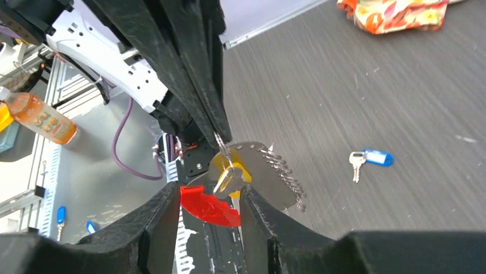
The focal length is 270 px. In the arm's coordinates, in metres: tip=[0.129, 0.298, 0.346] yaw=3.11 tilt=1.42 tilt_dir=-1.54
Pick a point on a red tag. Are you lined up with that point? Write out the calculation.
Red tag: at (207, 208)
Where the gripper would land, going straight down: (293, 271)
Gap right in the image ≈ -0.034 m
Gap up in the image ≈ 0.018 m
Image right, in the arm's axes = (cos(yaw), sin(yaw)) = (cos(3.11), sin(3.11)) = (-1.000, 0.032)
Image up, in the arm's axes = (-sin(yaw), cos(yaw)) = (-0.032, -1.000)
Move = gap right × image right + gap up × image up = -0.034 × (-1.000, 0.032) + 0.018 × (-0.032, -1.000) = (0.033, -0.019) m
Target = tip + move = (0.129, 0.298) + (0.033, -0.019) = (0.162, 0.279) m
Length of the move = √(0.033² + (-0.019)²) = 0.038 m
Lined up (within 0.02 m)? 0.038 ≥ 0.02, so no
